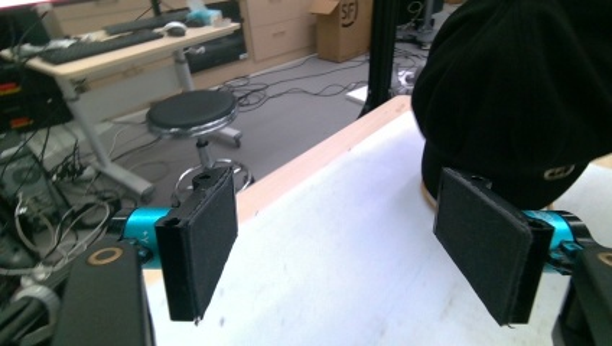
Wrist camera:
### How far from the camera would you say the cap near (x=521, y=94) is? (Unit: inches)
Approx. 10.3in.

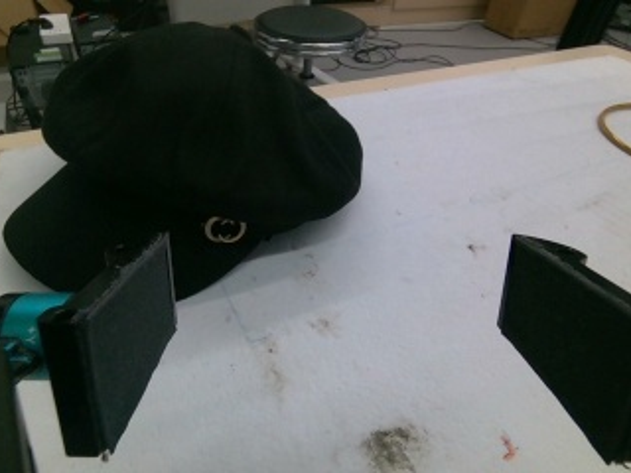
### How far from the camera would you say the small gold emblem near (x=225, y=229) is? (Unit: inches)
Approx. 10.0in.

